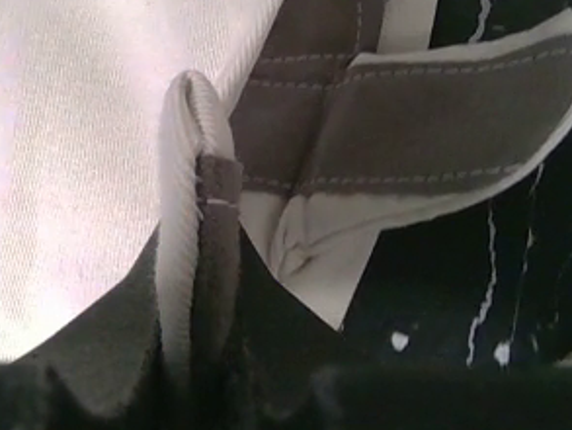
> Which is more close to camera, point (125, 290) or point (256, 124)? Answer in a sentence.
Of point (125, 290) and point (256, 124), nearest the camera position is point (125, 290).
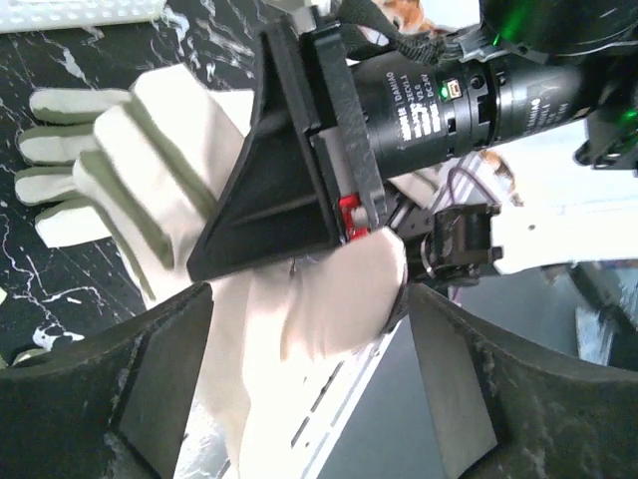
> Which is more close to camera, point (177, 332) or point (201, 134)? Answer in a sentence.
Of point (177, 332) and point (201, 134), nearest the camera position is point (177, 332).
